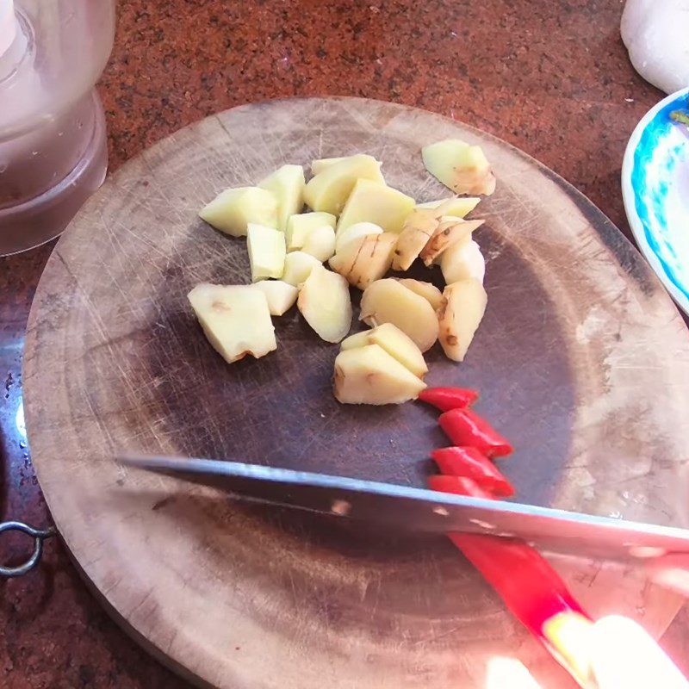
**Question:** Can you tell how far the red chili pepper located at (512,569) is from the camera (cm)? No need to be exact. Write numbers in words.
**Answer:** thirty-six centimetres

**Question:** please estimate depth for the white vegetable located at (373,378)
Answer in cm. No need to be exact. Write numbers in words.
**Answer:** thirty-eight centimetres

**Question:** Estimate depth: the point at (684,127). Answer in cm. No need to be exact. Write numbers in words.
**Answer:** forty-nine centimetres

